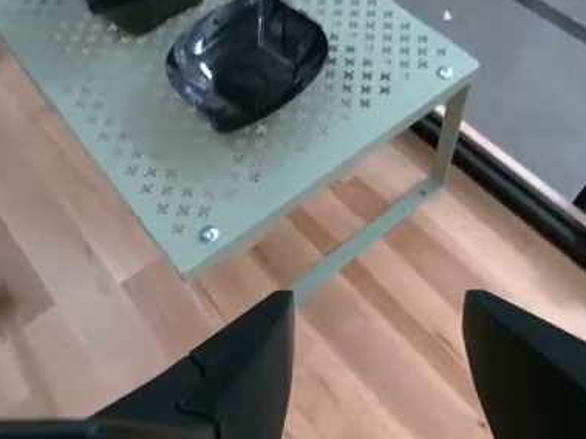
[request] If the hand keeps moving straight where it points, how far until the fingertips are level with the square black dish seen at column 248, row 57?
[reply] about 22.7 cm
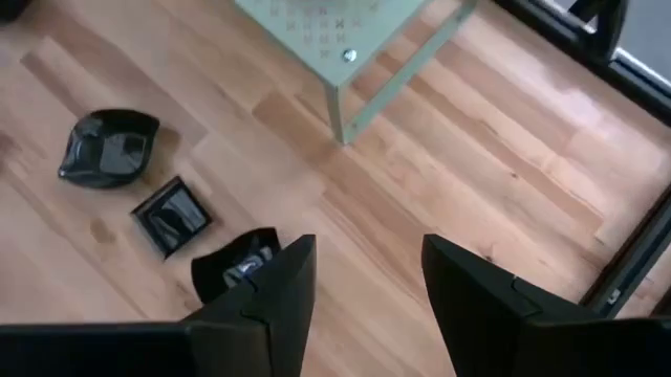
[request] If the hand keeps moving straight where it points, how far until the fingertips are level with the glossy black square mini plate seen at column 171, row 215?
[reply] about 21.5 cm
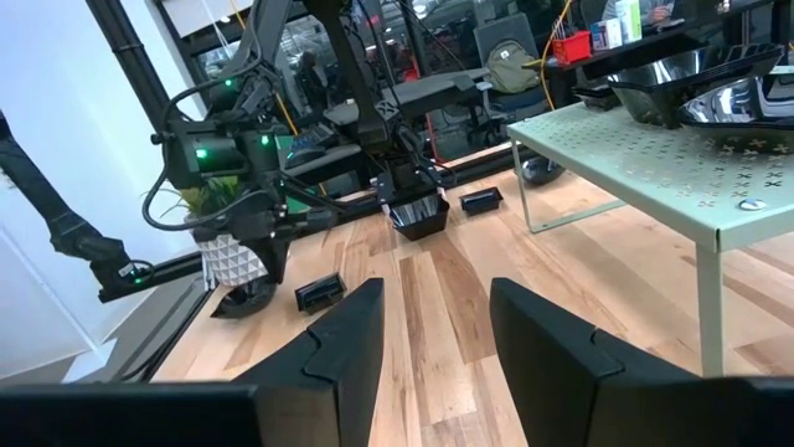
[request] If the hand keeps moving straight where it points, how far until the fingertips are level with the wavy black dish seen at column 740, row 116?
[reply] about 13.3 cm
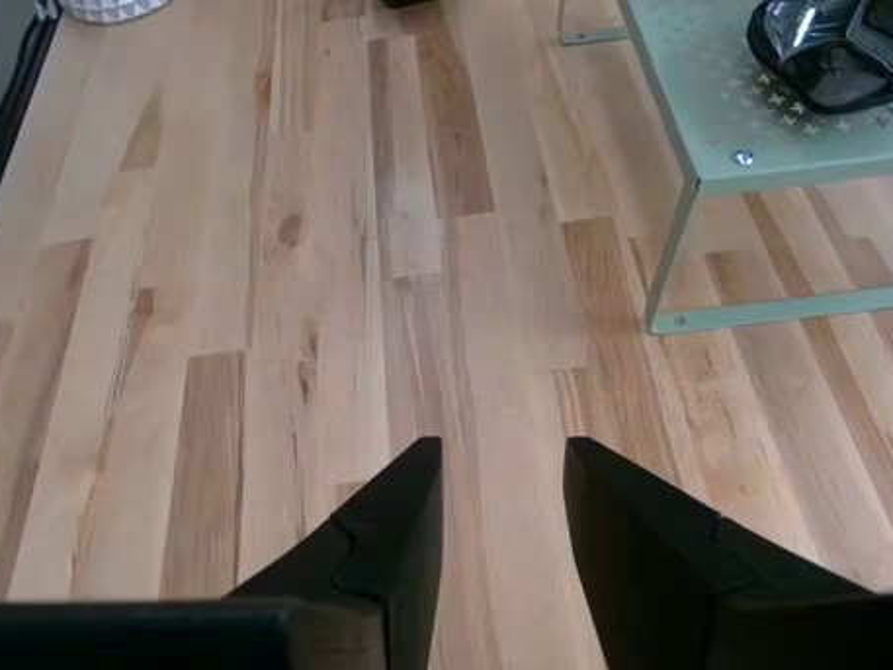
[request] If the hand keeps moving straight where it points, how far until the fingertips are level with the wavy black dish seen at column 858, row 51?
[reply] about 22.2 cm
